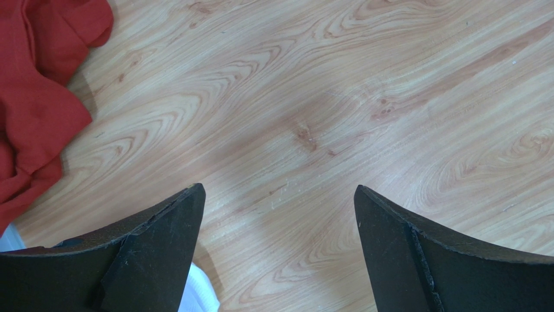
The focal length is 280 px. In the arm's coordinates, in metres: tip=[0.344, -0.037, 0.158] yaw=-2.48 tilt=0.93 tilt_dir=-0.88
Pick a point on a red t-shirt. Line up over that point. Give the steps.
Red t-shirt: at (36, 98)
Spot straight below the gripper: (285, 184)
Gap right in the image ≈ -0.234 m
Gap up in the image ≈ 0.078 m
Image right, in the arm's axes = (cos(yaw), sin(yaw)) = (cos(-2.48), sin(-2.48)) = (-0.789, -0.614)
Image up, in the arm's axes = (-sin(yaw), cos(yaw)) = (0.614, -0.789)
Move = gap right × image right + gap up × image up = -0.234 × (-0.789, -0.614) + 0.078 × (0.614, -0.789) = (0.233, 0.082) m
New position = tip + move = (0.344, -0.037) + (0.233, 0.082) = (0.577, 0.045) m
Length of the move = √(0.233² + 0.082²) = 0.247 m
Lined up before moving (within 0.02 m)? 0.247 ≥ 0.02, so no
